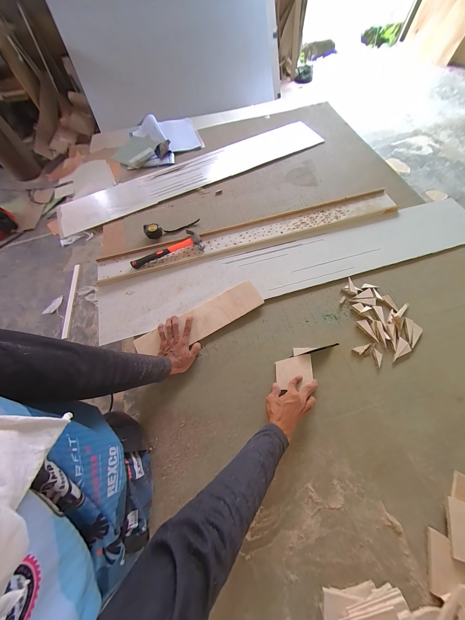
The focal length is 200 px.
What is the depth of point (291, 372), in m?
0.546
